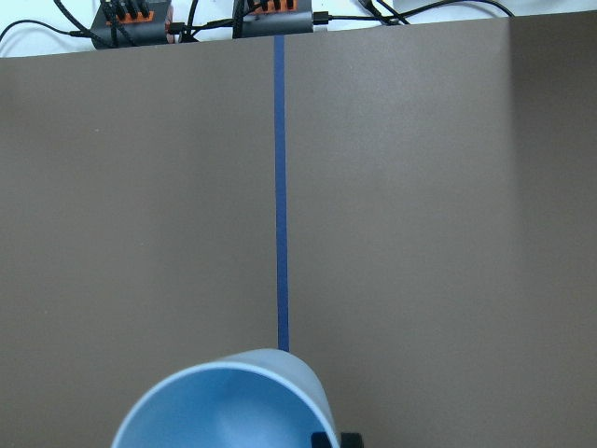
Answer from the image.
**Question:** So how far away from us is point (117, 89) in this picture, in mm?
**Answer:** 429

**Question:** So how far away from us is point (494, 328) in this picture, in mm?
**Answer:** 378

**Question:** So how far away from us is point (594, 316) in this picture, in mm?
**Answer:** 371

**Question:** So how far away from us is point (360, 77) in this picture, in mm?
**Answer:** 408

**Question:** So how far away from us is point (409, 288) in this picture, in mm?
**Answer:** 387

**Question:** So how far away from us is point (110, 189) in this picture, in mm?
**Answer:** 421

